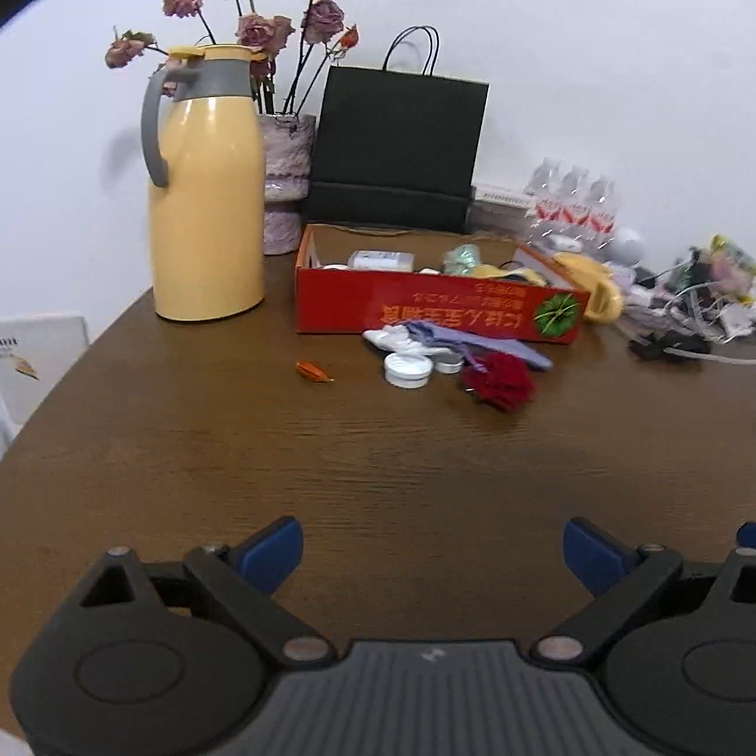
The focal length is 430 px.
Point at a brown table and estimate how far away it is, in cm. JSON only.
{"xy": [376, 466], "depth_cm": 28.8}
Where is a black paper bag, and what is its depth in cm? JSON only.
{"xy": [396, 149], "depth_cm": 56.7}
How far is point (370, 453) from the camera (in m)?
0.299
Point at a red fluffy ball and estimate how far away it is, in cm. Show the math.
Pixel: (499, 385)
Opposite edges: (485, 355), (512, 409)
Span in the image = √((512 − 485)² + (409 − 355)²) = 60 px
Real span ≈ 5.1 cm
Distance from the camera = focal length × real span ÷ span in the image = 430 × 5.1 ÷ 60 = 36.5 cm
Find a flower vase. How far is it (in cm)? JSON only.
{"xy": [283, 181], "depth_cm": 56.3}
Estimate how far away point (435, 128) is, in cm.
55.2
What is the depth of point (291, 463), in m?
0.277
